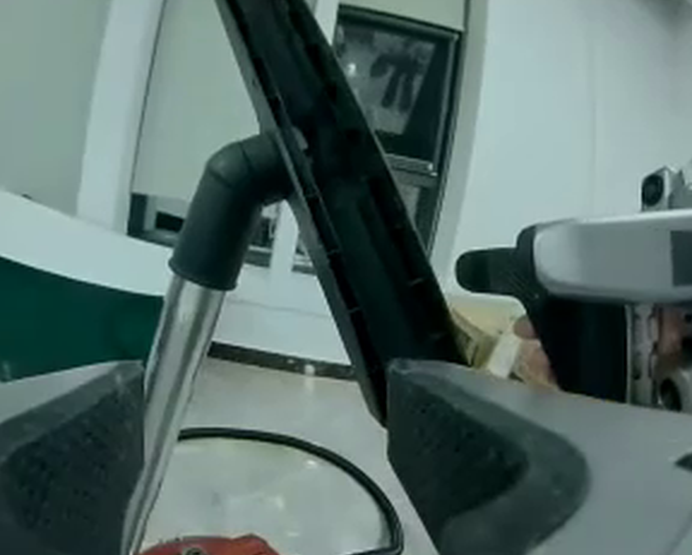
the bathtub located at 32,284 range from camera - 87 centimetres
extra depth of point 561,188 over point 30,267 - 98 centimetres
point 352,299 range from camera - 16 centimetres
camera range to point 243,460 - 120 centimetres
viewer distance to point 97,140 - 133 centimetres
range to point 97,114 - 129 centimetres
point 51,126 camera distance - 134 centimetres
